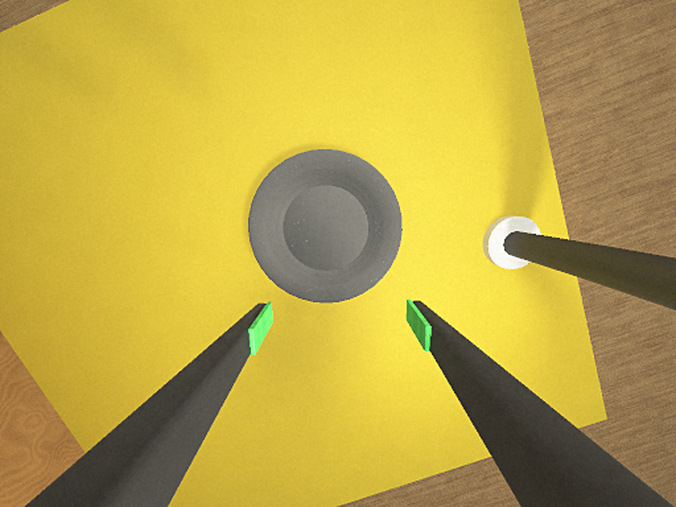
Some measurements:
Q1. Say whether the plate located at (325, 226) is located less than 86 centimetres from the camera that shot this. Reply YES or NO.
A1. YES.

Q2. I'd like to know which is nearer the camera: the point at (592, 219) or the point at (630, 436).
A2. Depth-wise, of the point at (592, 219) and the point at (630, 436), the nearer is the point at (592, 219).

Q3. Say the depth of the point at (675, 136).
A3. From the lens, the point at (675, 136) is about 104 centimetres away.

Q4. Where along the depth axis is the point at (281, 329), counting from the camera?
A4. The point at (281, 329) is at a depth of 48 centimetres.

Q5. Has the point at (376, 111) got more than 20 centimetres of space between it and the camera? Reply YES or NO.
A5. YES.

